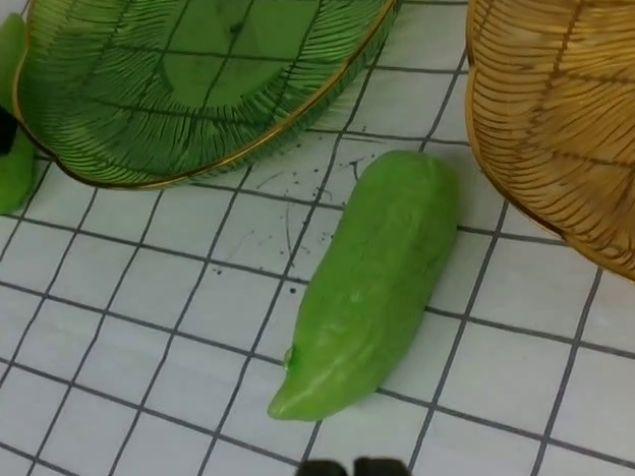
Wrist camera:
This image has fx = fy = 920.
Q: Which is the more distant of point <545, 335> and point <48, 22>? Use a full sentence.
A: Checking point <545, 335> against point <48, 22>, the farther from the camera turns out to be point <48, 22>.
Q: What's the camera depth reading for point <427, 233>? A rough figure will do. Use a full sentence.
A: Point <427, 233> has a depth from the camera of 0.37m.
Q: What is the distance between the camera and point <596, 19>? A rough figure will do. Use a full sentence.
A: Point <596, 19> has a depth from the camera of 0.42m.
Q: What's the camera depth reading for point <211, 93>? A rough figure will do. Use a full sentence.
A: The depth of point <211, 93> is 0.52m.
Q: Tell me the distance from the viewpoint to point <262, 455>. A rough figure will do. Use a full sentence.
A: The z-distance from the camera to point <262, 455> is 0.40m.
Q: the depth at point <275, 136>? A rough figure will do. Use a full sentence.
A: Point <275, 136> lies at roughly 0.45m from the camera.
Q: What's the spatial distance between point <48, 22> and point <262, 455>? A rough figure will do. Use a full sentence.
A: The actual distance between point <48, 22> and point <262, 455> is close to 0.31m.
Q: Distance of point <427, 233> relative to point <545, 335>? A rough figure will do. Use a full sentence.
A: Taking depth into account, point <545, 335> and point <427, 233> are 0.06m apart.
